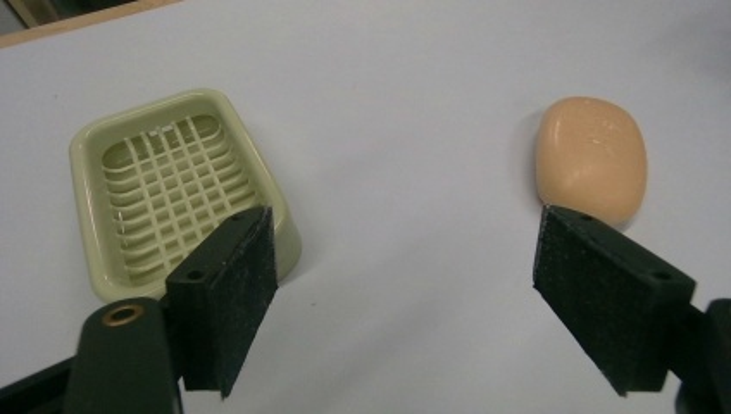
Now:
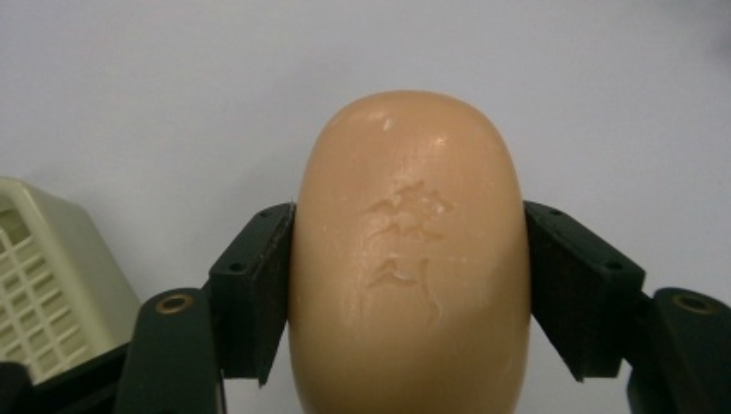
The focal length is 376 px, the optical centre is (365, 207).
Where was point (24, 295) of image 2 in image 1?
[207, 169]
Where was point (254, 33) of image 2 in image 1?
[379, 45]
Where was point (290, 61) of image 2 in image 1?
[406, 64]
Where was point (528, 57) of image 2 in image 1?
[592, 85]
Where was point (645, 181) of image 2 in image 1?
[692, 175]
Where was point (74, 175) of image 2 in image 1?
[238, 112]
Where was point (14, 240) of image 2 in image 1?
[202, 136]
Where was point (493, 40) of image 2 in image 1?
[565, 71]
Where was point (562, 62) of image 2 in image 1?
[621, 91]
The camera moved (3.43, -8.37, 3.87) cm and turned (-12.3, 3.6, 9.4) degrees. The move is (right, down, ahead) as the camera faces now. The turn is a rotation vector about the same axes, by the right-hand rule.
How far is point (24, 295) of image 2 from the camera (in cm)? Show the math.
Same point in image 1: (207, 169)
Lens distortion: small
With the camera's turn undone = (207, 169) rotated by (12.3, -3.6, -9.4) degrees = (160, 113)
Parallax in y = 113 − 295 = -182 px
Pixels from centre = 113 − 207 = -94 px
Depth = (focal length × move down − pixels from centre × move ahead) ÷ parallax = (376 × (-8.37) − (-94) × 3.87) ÷ (-182) = (-3147.12 − (-363.78)) ÷ (-182) = -2783.34 ÷ (-182) = 15.3 cm
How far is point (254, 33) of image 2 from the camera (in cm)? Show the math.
Same point in image 1: (379, 45)
Lens distortion: small
With the camera's turn undone = (379, 45) rotated by (12.3, -3.6, -9.4) degrees = (318, -60)
Parallax in y = -60 − 33 = -93 px
Pixels from centre = -60 − 207 = -267 px
Depth = (focal length × move down − pixels from centre × move ahead) ÷ parallax = (376 × (-8.37) − (-267) × 3.87) ÷ (-93) = (-3147.12 − (-1033.29)) ÷ (-93) = -2113.83 ÷ (-93) = 22.7 cm
